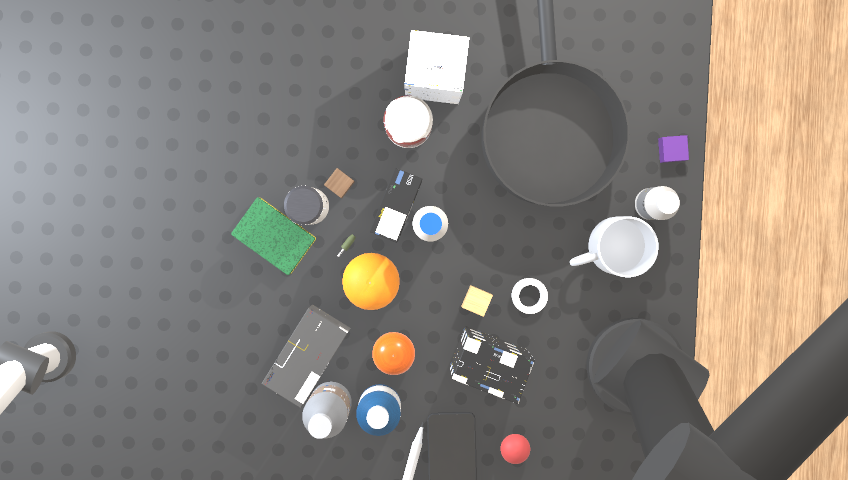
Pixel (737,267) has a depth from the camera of 8.6 feet.
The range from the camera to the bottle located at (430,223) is 5.9 feet.
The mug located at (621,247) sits 6.3 feet from the camera.
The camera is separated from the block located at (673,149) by 6.2 feet.
